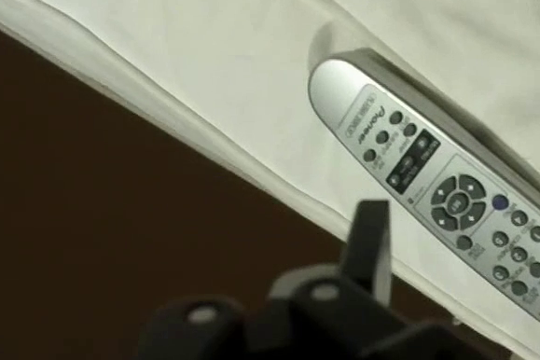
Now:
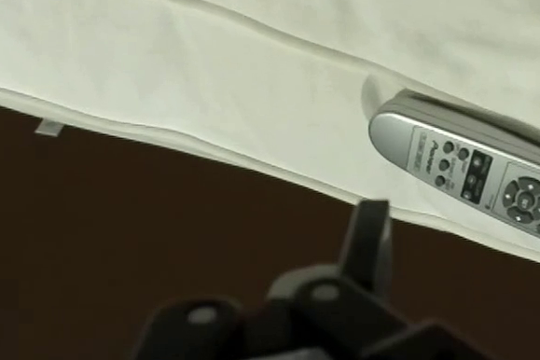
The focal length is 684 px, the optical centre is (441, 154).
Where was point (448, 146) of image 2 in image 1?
[395, 117]
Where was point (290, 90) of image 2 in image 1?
[233, 9]
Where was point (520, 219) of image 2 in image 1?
[443, 224]
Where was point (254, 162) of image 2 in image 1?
[149, 85]
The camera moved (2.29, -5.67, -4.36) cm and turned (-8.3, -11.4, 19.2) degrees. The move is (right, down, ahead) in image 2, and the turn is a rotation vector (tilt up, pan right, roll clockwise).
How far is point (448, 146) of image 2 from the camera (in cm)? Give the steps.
Match in image 1: (395, 117)
Lens distortion: small
Corrected for the turn = (395, 117) rotated by (8.3, 11.4, -19.2) degrees = (503, 12)
Shift in y = 12 − 146 = -134 px
Pixels from centre = 12 − 154 = -142 px
Depth = (focal length × move down − pixels from centre × move ahead) ÷ shift = (684 × (-5.67) − (-142) × (-4.36)) ÷ (-134) = (-3878.28 − 619.12) ÷ (-134) = -4497.4 ÷ (-134) = 33.6 cm
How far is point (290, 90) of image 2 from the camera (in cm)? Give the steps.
Match in image 1: (233, 9)
Lens distortion: small
Corrected for the turn = (233, 9) rotated by (8.3, 11.4, -19.2) degrees = (317, -33)
Shift in y = -33 − 90 = -123 px
Pixels from centre = -33 − 154 = -187 px
Depth = (focal length × move down − pixels from centre × move ahead) ÷ shift = (684 × (-5.67) − (-187) × (-4.36)) ÷ (-123) = (-3878.28 − 815.32) ÷ (-123) = -4693.6 ÷ (-123) = 38.2 cm
